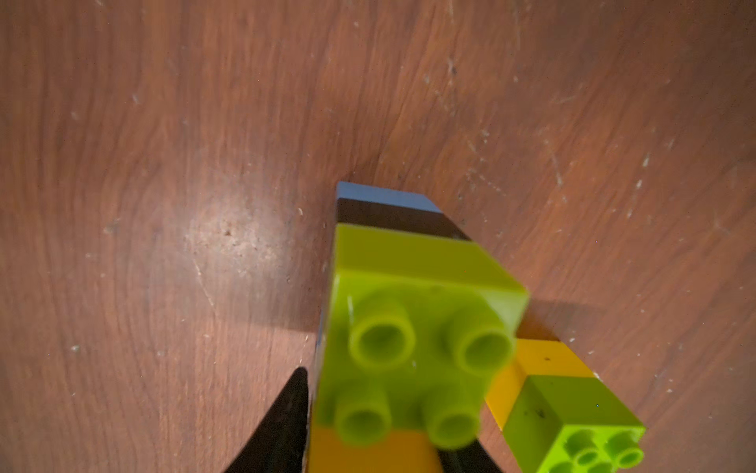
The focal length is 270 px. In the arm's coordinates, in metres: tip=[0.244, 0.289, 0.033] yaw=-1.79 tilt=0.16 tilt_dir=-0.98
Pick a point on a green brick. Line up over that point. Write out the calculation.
Green brick: pixel (571, 429)
Spot straight below the gripper: (366, 342)
Offset right in the picture ≈ 0.064 m
Offset up in the picture ≈ -0.005 m
Picture right, in the arm's axes = (cos(yaw), sin(yaw)) = (cos(-1.79), sin(-1.79)) = (-0.217, -0.976)
Picture up, in the arm's axes = (-sin(yaw), cos(yaw)) = (0.976, -0.217)
Move = offset right × picture right + offset up × picture up = 0.064 × (-0.217, -0.976) + (-0.005) × (0.976, -0.217) = (-0.019, -0.061) m
Goal = tip + move = (0.244, 0.289) + (-0.019, -0.061) = (0.225, 0.228) m
Distance to move = √((-0.019)² + (-0.061)²) = 0.064 m
Lined up before moving (within 0.02 m)? 0.064 ≥ 0.02, so no
